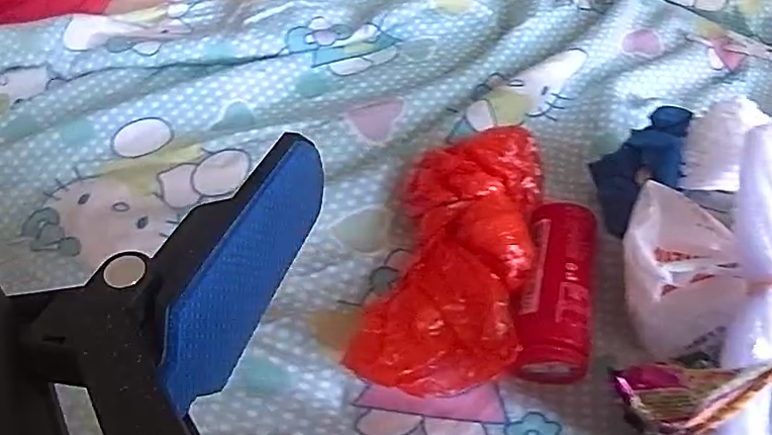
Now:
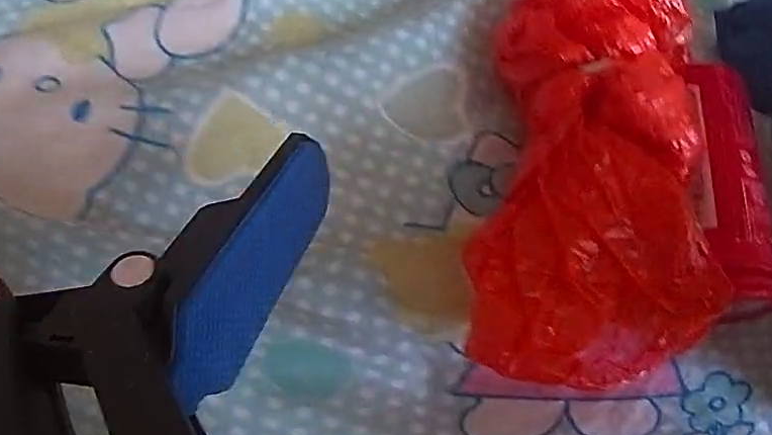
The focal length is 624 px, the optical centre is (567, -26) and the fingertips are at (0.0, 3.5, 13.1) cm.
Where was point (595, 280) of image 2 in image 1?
[434, 335]
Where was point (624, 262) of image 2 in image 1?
[455, 325]
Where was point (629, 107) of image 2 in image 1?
[471, 230]
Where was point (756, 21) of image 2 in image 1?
[615, 170]
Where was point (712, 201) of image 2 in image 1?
[537, 296]
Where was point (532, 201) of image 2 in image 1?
[407, 287]
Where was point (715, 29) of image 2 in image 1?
[591, 177]
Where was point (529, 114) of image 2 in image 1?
[417, 236]
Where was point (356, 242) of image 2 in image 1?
[303, 308]
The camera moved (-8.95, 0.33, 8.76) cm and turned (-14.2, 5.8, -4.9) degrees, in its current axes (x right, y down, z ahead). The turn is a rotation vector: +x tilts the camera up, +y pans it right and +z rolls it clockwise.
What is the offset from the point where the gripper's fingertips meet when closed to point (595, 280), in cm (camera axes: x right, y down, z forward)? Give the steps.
In image 1: (434, 335)
Lens distortion: too large to triangulate
Depth by eye ≈ 13.8 cm
Right of the camera ≈ 0.7 cm
Down from the camera ≈ 7.4 cm
Offset = (right, down, depth) - fingertips = (0.7, 7.4, 13.8) - (0.0, 3.5, 13.1) = (0.7, 3.9, 0.7) cm
Is that point where the fingertips would close? no
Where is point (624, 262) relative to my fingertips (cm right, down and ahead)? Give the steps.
In image 1: (455, 325)
Lens distortion: too large to triangulate
Depth by eye ≈ 14.3 cm
Right of the camera ≈ 1.4 cm
Down from the camera ≈ 7.2 cm
Offset = (right, down, depth) - fingertips = (1.4, 7.2, 14.3) - (0.0, 3.5, 13.1) = (1.4, 3.7, 1.2) cm
Is that point where the fingertips would close? no
